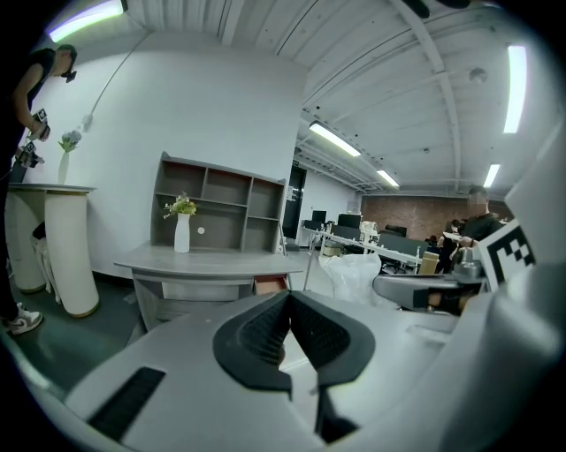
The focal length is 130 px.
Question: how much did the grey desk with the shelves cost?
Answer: Can't tell the price from a photo.

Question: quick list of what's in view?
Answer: A grey desk with a shelf unit, vases with flowers, a white plastic bag, some people, ceiling lights and black gripper jaws.

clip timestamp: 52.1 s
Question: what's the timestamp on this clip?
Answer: The clip timestamp is 52.1 s.

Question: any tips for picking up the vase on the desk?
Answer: Grip the body gently, keep it upright.

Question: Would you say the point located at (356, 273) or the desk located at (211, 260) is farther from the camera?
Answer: the desk

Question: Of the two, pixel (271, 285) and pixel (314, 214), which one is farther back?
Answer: pixel (314, 214)

